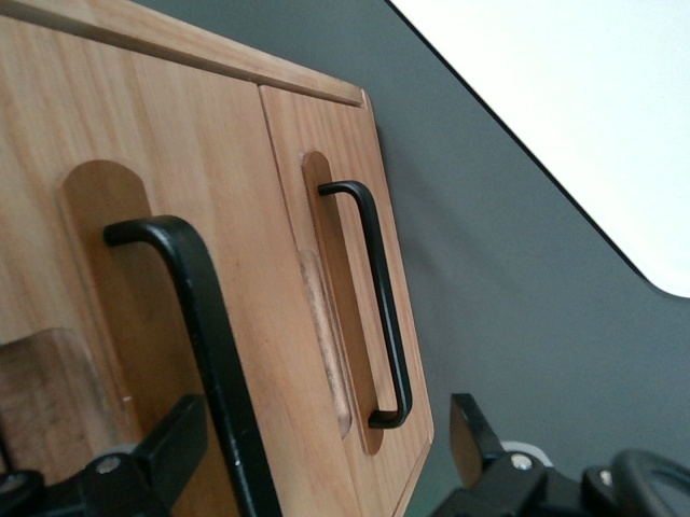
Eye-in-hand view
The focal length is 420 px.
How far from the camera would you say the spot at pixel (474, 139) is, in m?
0.337 m
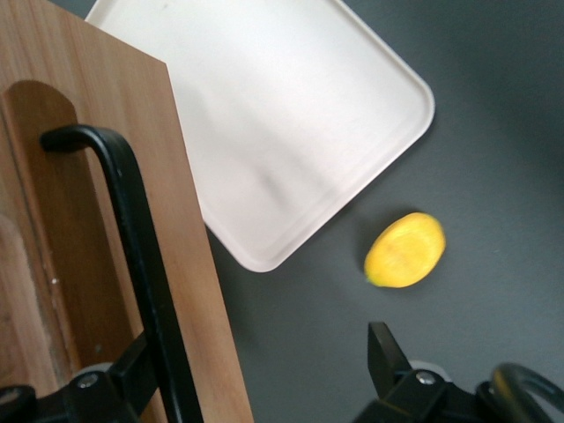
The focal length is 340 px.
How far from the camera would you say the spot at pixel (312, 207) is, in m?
0.367 m
